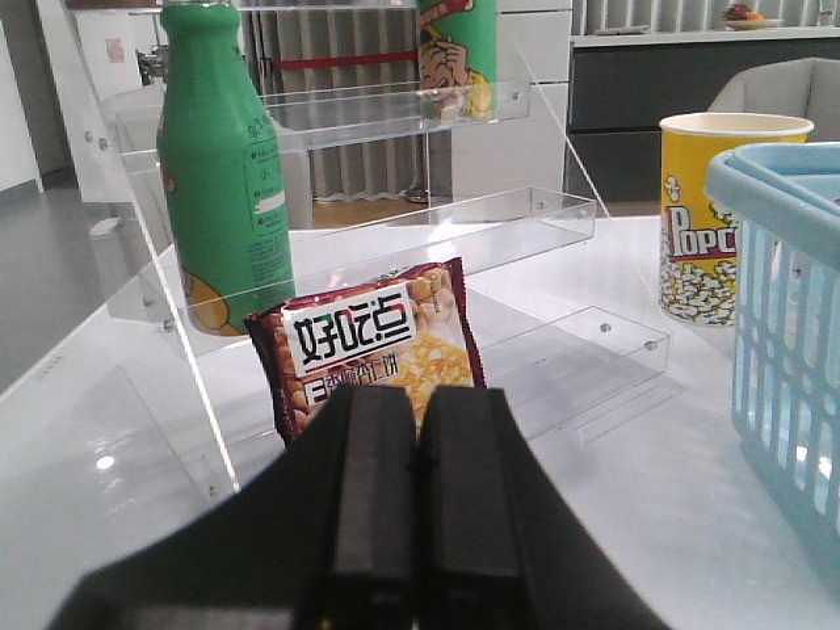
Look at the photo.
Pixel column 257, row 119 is 0.223m above the table.
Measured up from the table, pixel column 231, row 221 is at 0.171m.
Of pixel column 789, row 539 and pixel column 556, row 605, pixel column 789, row 539 is lower.
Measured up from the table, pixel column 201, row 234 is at 0.164m.
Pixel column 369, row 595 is 0.205m above the table.
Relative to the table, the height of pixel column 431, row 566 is 0.208m.
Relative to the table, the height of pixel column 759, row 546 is 0.000m.
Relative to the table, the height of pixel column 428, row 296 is 0.113m.
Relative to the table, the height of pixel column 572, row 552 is 0.206m.
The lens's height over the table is 0.263m.
